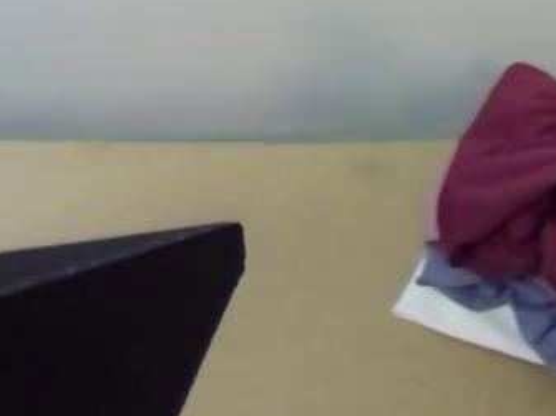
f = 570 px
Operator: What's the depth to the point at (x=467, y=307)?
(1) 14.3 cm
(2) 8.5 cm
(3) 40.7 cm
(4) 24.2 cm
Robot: (3) 40.7 cm
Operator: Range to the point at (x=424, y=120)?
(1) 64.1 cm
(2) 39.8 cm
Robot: (1) 64.1 cm
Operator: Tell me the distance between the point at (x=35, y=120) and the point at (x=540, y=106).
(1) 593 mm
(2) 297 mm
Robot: (1) 593 mm
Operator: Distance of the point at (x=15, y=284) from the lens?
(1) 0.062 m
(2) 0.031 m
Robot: (1) 0.062 m
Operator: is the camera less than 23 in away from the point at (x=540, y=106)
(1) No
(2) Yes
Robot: (2) Yes
